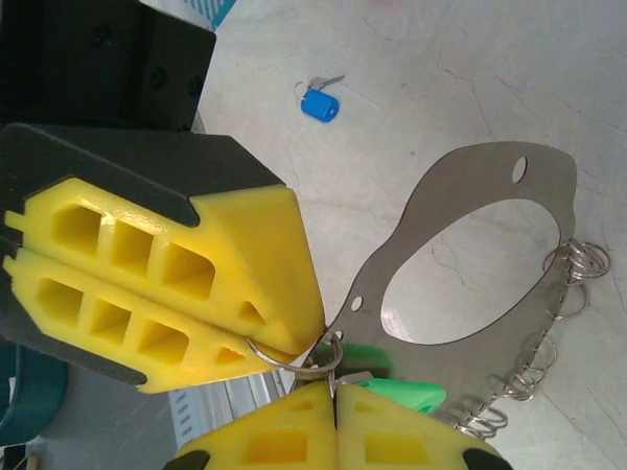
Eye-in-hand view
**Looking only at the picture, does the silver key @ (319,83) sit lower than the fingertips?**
No.

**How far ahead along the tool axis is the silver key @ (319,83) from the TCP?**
337 mm in the pointing direction.

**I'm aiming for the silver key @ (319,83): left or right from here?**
The answer is left.

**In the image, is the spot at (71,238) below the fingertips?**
No.

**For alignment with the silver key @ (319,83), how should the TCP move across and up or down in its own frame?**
Go 13 mm left and 46 mm up.

